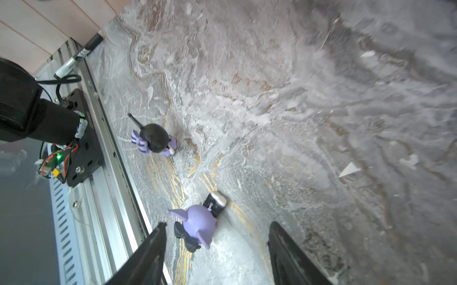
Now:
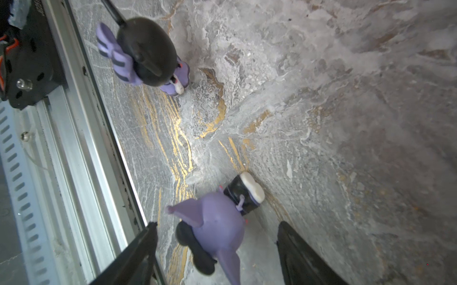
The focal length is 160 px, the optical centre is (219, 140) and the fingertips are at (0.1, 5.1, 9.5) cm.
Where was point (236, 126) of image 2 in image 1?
[206, 166]
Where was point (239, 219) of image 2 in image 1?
[210, 215]
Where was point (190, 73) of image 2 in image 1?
[178, 142]
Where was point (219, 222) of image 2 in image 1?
[197, 216]
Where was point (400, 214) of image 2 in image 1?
[302, 194]
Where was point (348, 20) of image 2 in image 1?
[250, 102]
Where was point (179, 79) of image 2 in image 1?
[171, 147]
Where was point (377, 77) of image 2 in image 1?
[270, 125]
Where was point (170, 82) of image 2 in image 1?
[166, 149]
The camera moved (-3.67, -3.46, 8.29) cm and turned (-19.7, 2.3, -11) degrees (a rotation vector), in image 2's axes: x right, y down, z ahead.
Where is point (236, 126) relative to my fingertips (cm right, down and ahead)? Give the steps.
Same point in image 1: (206, 166)
Lens distortion: small
With the camera's turn undone = (206, 166) rotated by (19.7, -2.3, 11) degrees = (200, 107)
Parallax in x = 200 - 236 = -36 px
Pixels from centre = 200 - 219 = -19 px
Depth = (focal length × move right - pixels from centre × move ahead) / parallax = (160 × (-3.67) - (-19) × 8.29) / (-36) = (-587.2 - (-157.51)) / (-36) = -429.69 / (-36) = 11.9 cm
Right of the camera = (x - centre x) × depth / focal length = (236 - 219) × 11.9 / 160 = 1.3 cm
Down from the camera = (y - centre y) × depth / focal length = (126 - 140) × 11.9 / 160 = -1.0 cm
From the fingertips = (right, down, depth) - fingertips = (1.3, -1.0, 11.9) - (0.1, 5.1, 9.5) = (1.2, -6.1, 2.4) cm
Between the fingers? no
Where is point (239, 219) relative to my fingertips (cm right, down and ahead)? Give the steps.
Same point in image 1: (210, 215)
Lens distortion: small
With the camera's turn undone = (210, 215) rotated by (19.7, -2.3, 11) degrees = (197, 152)
Parallax in y = 152 - 219 = -67 px
Pixels from centre = 152 - 140 = 12 px
Depth = (focal length × move down - pixels from centre × move ahead) / parallax = (160 × (-3.46) - 12 × 8.29) / (-67) = (-553.6 - 99.48) / (-67) = -653.08 / (-67) = 9.7 cm
Right of the camera ≈ 1.2 cm
Down from the camera ≈ 4.5 cm
From the fingertips = (right, down, depth) - fingertips = (1.2, 4.5, 9.7) - (0.1, 5.1, 9.5) = (1.1, -0.6, 0.2) cm
Between the fingers? yes
